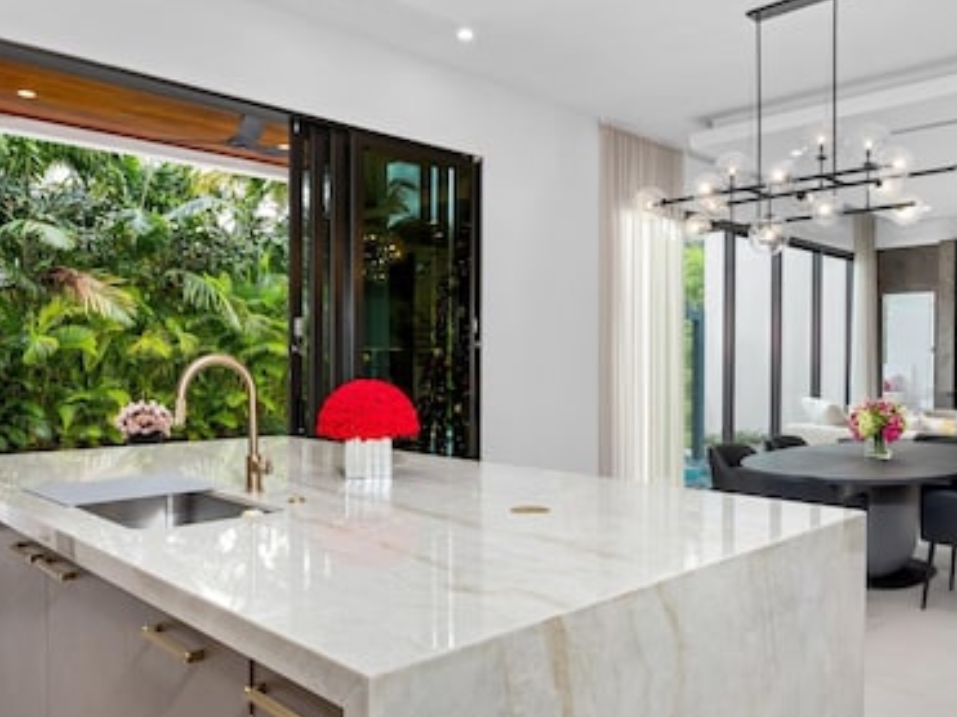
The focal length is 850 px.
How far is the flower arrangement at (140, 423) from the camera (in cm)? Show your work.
Endpoints: (114, 420), (174, 420)
Physical span ≈ 27.3 cm
Span in the image = 174 - 114 = 60 px
Depth = focal length · physical span / span in the image = 850 · 27.3 / 60 = 386.8 cm
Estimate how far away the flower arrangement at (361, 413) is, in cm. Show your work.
Endpoints: (317, 415), (418, 414)
Physical span ≈ 26.3 cm
Span in the image = √((418 - 317)² + (415 - 414)²) = 101 px
Depth = focal length · physical span / span in the image = 850 · 26.3 / 101 = 221.3 cm
